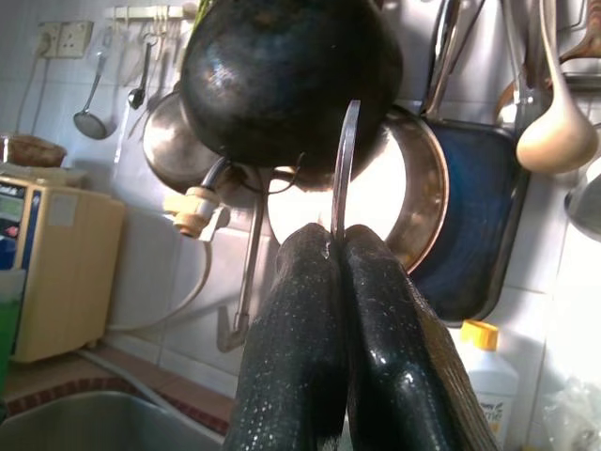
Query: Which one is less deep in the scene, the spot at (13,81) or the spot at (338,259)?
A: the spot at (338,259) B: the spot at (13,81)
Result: A
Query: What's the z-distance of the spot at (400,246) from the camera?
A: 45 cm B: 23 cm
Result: A
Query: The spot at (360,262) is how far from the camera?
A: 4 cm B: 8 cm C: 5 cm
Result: B
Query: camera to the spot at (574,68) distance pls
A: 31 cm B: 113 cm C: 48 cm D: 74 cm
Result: C
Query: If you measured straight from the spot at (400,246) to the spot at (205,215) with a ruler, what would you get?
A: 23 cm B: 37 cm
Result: A
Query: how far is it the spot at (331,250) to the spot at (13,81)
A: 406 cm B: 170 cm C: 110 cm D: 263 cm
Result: C
